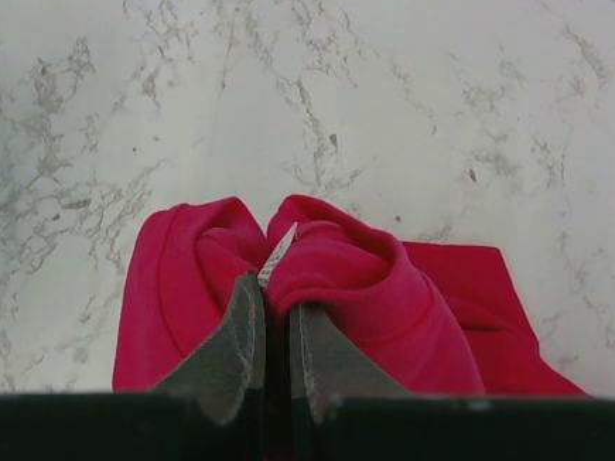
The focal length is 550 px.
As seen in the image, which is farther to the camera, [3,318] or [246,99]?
[246,99]

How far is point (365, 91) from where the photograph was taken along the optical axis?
527mm

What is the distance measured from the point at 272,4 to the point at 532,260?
0.355m

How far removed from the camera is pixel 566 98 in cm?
52.3

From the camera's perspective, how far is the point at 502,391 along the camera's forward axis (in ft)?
1.362

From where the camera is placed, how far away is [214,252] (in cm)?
16.3

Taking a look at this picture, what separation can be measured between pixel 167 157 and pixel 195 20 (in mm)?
158

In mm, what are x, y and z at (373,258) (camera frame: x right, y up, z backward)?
(18, -7, -150)

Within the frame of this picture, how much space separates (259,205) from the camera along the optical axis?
1.598 feet

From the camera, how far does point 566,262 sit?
0.469 metres

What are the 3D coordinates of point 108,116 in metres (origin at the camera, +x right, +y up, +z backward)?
(-0.190, 0.109, -0.518)

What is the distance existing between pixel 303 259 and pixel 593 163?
0.446 metres

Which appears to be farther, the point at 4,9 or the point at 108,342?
the point at 4,9

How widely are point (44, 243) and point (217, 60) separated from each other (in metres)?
0.238

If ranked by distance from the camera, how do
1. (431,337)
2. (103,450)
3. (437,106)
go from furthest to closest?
(437,106)
(431,337)
(103,450)

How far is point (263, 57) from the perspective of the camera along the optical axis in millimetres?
540

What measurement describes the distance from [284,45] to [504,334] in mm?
335

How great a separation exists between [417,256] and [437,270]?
20 millimetres

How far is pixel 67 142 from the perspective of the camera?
20.04 inches

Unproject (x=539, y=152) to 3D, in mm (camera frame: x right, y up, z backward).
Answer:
(210, 71, -504)

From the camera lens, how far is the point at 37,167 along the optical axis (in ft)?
1.640

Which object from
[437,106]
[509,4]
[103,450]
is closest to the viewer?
[103,450]

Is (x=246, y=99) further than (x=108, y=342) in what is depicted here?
Yes
